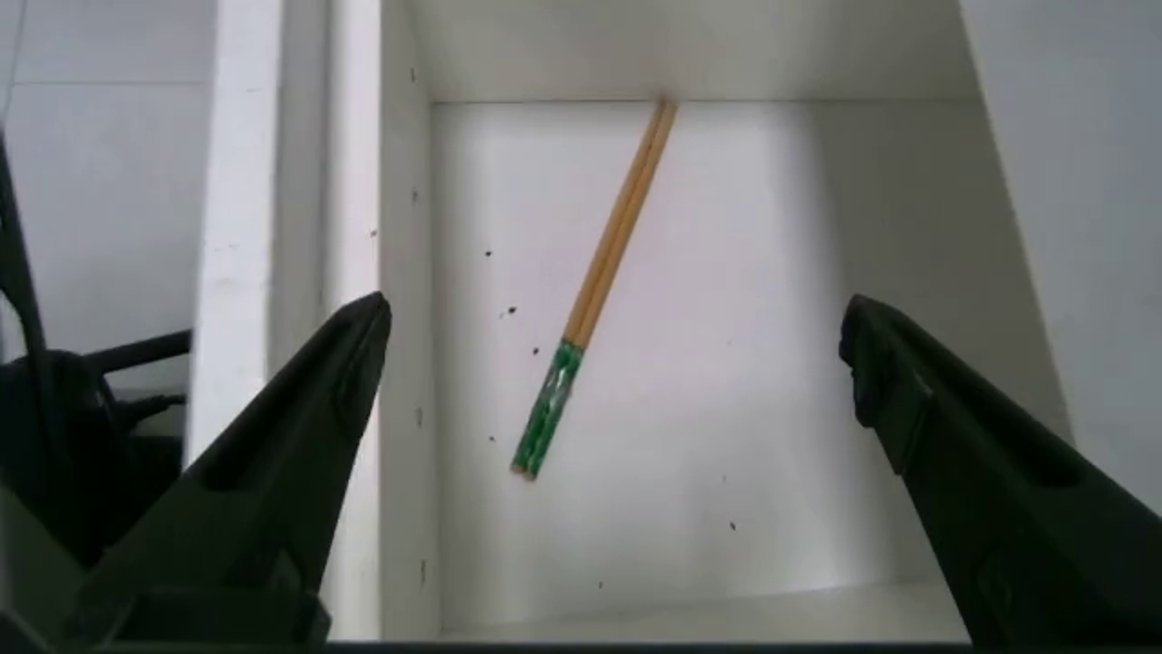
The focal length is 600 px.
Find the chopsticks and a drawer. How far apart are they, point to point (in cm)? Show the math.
Chopsticks: at (609, 275), depth ≈ 31.9 cm
Drawer: at (817, 364), depth ≈ 31.6 cm
Offset in the image plane ≈ 12.1 cm
Depth offset = 31.9 - 31.6 = 0.3 cm
Total distance = sqrt(offset in the image plane^2 + depth offset^2) = sqrt(12.1^2 + 0.3^2) = 12.1 cm
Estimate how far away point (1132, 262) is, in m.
0.138
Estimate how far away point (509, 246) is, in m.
0.324
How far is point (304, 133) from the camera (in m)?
0.168
